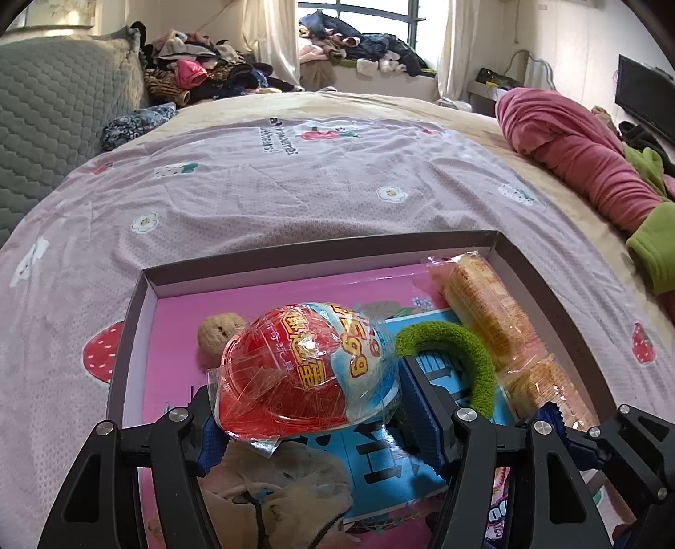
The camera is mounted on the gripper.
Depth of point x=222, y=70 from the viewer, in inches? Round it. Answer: About 44 in.
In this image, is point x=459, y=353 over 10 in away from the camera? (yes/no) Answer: no
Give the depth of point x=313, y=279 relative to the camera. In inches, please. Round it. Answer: Somewhere near 8 in.
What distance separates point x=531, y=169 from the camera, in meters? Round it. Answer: 0.53 m, roughly.
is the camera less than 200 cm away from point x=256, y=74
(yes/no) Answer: yes
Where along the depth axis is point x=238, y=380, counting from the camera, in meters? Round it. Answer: Somewhere near 0.08 m.
